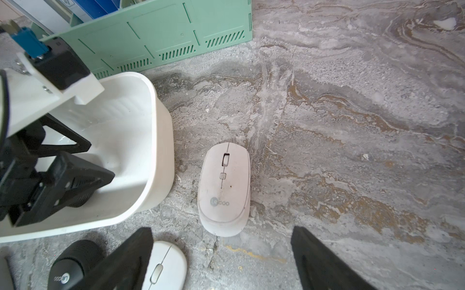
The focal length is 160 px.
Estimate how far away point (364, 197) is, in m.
0.17
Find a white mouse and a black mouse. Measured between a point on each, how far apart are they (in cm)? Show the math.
White mouse: at (223, 195), depth ≈ 17.4 cm
Black mouse: at (83, 255), depth ≈ 19.6 cm
Gap in the image plane ≈ 18.5 cm
Depth gap = 19.6 − 17.4 = 2.2 cm
Total distance = √(gap in the image plane² + depth gap²) = √(18.5² + 2.2²) = 18.6 cm
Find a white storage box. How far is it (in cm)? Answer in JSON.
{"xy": [125, 123], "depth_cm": 26.8}
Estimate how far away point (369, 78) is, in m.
0.20
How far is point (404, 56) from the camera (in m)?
0.20
